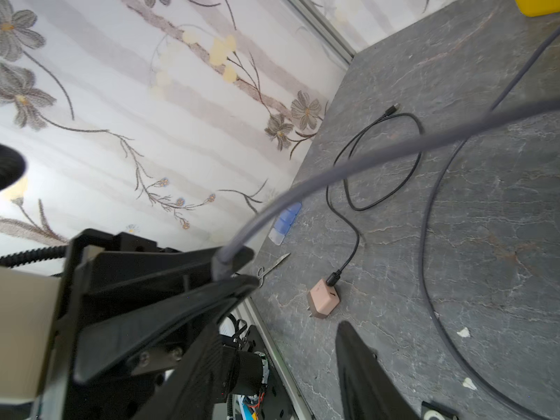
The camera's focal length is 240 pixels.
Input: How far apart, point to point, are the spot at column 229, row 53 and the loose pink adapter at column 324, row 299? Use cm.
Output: around 60.0cm
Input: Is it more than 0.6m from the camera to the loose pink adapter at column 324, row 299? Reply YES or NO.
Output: NO
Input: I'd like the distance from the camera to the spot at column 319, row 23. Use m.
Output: around 0.665m
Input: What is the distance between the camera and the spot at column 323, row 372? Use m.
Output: around 0.362m
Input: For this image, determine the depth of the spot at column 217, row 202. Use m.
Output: around 0.670m
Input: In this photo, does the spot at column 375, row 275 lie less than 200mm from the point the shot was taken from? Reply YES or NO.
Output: NO
